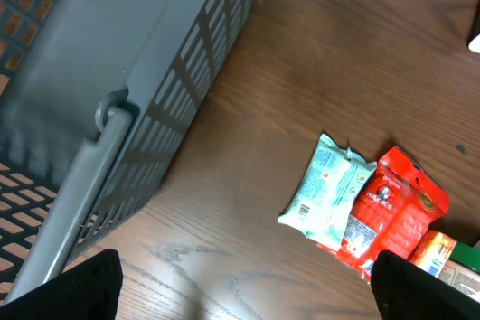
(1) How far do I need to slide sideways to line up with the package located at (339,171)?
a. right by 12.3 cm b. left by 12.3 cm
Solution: a
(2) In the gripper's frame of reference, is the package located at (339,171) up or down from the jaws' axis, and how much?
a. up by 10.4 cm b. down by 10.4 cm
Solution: b
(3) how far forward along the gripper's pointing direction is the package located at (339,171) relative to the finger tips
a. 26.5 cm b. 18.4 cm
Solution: a
